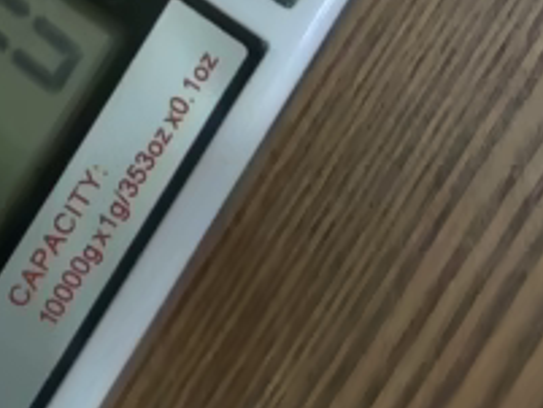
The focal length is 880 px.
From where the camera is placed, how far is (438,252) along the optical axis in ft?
0.470

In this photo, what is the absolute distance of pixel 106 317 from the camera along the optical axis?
110 millimetres

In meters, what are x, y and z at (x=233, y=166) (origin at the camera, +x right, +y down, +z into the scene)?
(-0.005, -0.005, 0.118)

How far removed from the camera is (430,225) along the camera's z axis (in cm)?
14.3

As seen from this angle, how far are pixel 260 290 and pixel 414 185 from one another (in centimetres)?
2.9

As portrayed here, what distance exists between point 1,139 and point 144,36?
22 millimetres

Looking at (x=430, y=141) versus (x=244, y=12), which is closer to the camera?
(x=244, y=12)

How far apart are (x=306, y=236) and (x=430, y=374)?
0.029 metres

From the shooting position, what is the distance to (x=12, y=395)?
0.105 m

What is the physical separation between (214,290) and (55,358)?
3.1 cm

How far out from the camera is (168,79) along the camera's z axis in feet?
0.366

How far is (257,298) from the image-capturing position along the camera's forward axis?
0.134 m

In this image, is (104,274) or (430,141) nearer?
(104,274)

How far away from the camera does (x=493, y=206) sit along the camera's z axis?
146mm

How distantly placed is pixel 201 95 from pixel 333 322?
4.4 cm

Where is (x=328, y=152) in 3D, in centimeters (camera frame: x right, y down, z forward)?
(0.8, -0.8, 13.8)

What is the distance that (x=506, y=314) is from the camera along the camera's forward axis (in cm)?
14.7

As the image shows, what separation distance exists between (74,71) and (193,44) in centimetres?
1.6

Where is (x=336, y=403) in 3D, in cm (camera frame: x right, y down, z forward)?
(0.9, 3.0, 13.8)

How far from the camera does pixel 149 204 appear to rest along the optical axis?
0.365ft
